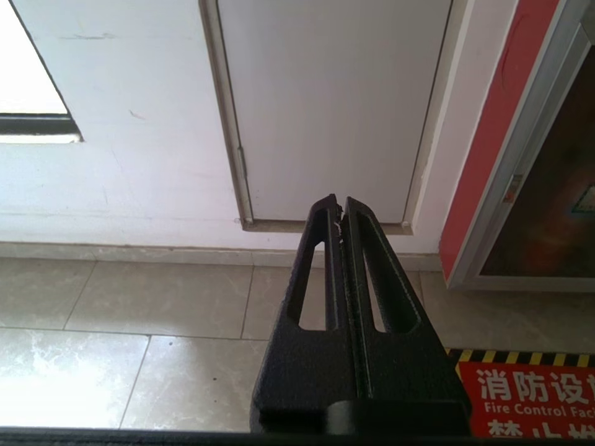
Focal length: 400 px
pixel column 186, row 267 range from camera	1479 mm.
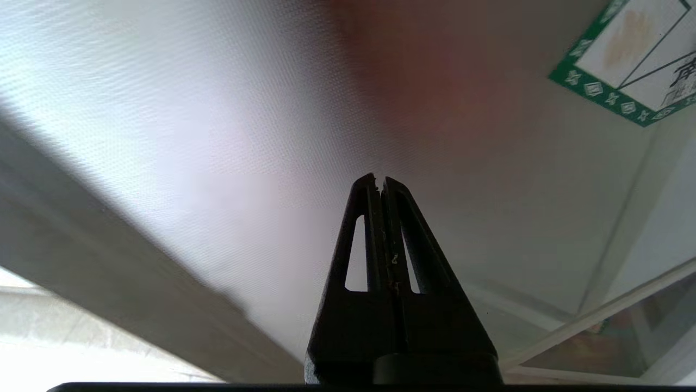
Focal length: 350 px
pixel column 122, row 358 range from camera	1627 mm.
